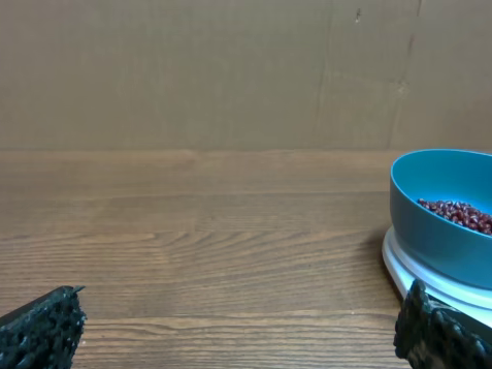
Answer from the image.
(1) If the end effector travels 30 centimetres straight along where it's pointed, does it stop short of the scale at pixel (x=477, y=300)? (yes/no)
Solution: no
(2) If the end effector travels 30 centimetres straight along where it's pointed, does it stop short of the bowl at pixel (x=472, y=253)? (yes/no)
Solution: no
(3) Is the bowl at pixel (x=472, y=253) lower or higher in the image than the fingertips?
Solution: higher
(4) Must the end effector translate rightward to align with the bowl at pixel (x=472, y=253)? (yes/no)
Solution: yes
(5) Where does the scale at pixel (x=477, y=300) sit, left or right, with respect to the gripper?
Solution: right
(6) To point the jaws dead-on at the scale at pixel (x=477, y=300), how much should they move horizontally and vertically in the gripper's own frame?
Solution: right: 19.3 centimetres and down: 13.3 centimetres
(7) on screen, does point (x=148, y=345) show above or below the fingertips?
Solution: below
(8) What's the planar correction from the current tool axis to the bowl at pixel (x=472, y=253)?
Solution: right: 17.3 centimetres and down: 8.4 centimetres
